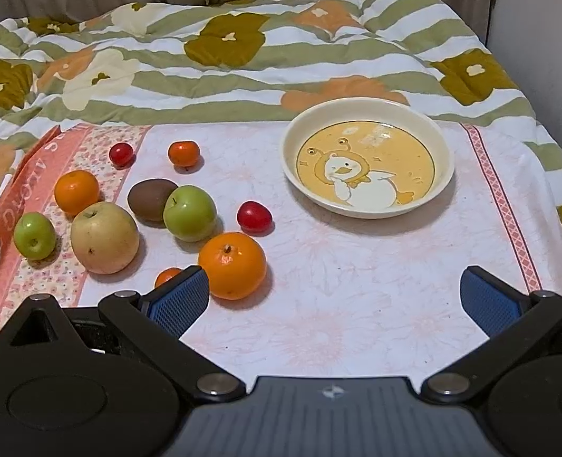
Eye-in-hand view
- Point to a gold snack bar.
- No gold snack bar visible
- What depth would a depth sensor at the camera report for the shallow glossy ceramic dish, in inches?
- 17 in
- How far does point (358, 360) sit from point (341, 32), in inches?
- 40 in
- Report the depth value at the patterned cloth at (352, 306). Use inches.
- 14 in
